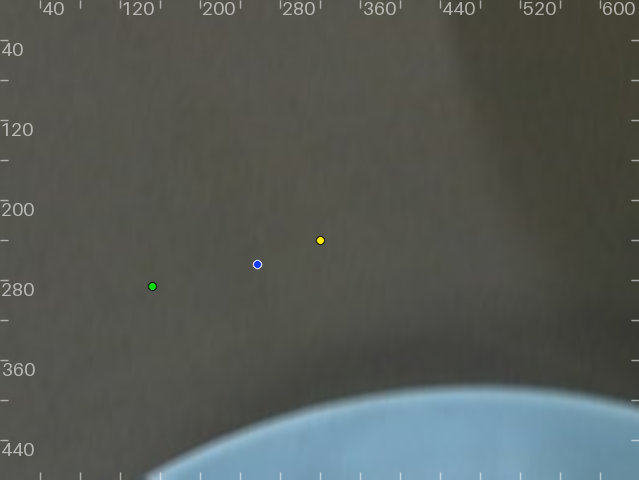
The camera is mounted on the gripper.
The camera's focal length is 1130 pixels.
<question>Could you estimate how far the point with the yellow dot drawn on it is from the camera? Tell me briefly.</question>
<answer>About 0.182 m.</answer>
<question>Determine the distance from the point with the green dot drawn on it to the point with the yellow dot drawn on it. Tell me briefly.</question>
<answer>I get 0.027 m.</answer>
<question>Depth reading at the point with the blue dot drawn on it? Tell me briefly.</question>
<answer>0.183 m.</answer>
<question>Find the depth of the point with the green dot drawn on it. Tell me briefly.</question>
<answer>Maybe 0.184 m.</answer>
